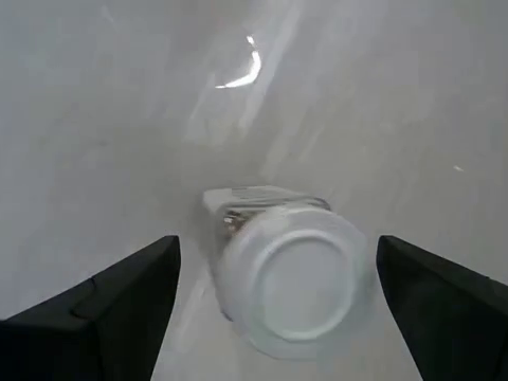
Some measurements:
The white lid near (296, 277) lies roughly 0.6 in from the fingertips.
